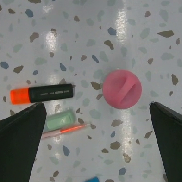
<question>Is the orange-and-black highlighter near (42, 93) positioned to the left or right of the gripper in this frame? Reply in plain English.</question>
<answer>Confirmed: left.</answer>
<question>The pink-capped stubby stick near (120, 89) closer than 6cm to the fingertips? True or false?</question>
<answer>true</answer>
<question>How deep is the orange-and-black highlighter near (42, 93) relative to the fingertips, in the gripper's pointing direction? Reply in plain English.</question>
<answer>Still 10.1cm.</answer>
